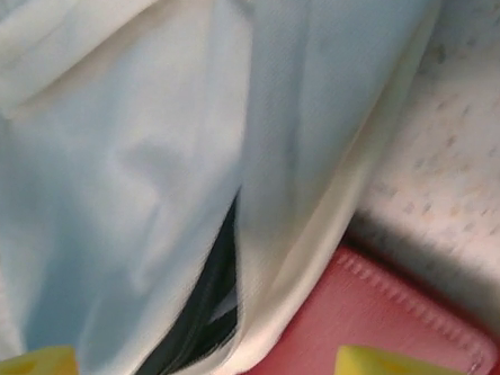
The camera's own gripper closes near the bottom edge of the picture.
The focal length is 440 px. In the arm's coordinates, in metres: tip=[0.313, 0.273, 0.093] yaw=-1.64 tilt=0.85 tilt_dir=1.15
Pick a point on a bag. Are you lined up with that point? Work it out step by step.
Bag: pixel (188, 92)
Where the gripper would land if it went straight down: (364, 282)
Error right in the image ≈ -0.064 m
Error up in the image ≈ 0.061 m
Image right, in the arm's axes = (cos(yaw), sin(yaw)) = (cos(-1.64), sin(-1.64)) = (-0.069, -0.998)
Image up, in the arm's axes = (-sin(yaw), cos(yaw)) = (0.998, -0.069)
Move = error right * image right + error up * image up = -0.064 * (-0.069, -0.998) + 0.061 * (0.998, -0.069) = (0.065, 0.060) m
Target = tip + move = (0.313, 0.273) + (0.065, 0.060) = (0.378, 0.333) m
Distance to move = sqrt(0.065^2 + 0.060^2) = 0.088 m
Lined up (within 0.02 m)? 0.088 >= 0.02, so no
